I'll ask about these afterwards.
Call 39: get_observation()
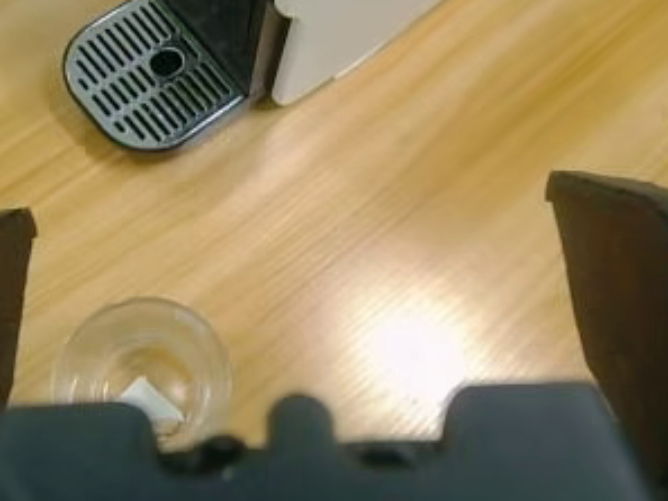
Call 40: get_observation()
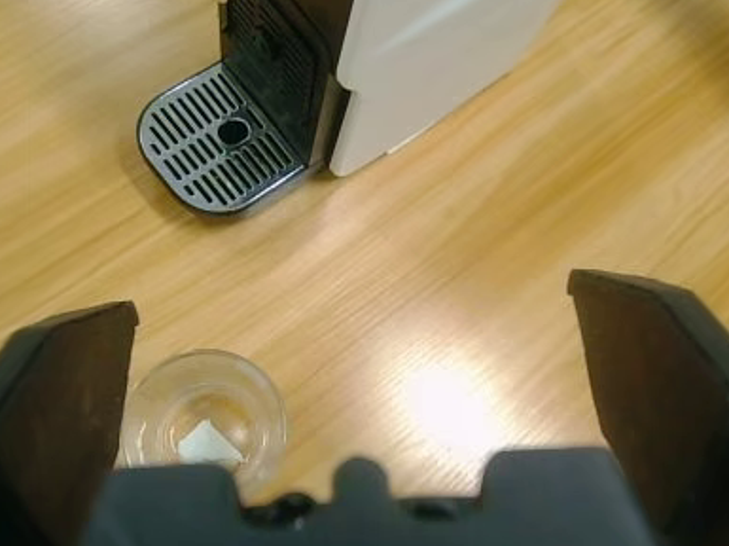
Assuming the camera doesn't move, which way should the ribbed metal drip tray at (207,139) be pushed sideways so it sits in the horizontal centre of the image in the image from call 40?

right

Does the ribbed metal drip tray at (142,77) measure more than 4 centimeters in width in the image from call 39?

yes

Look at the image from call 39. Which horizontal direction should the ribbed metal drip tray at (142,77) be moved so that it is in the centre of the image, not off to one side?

right

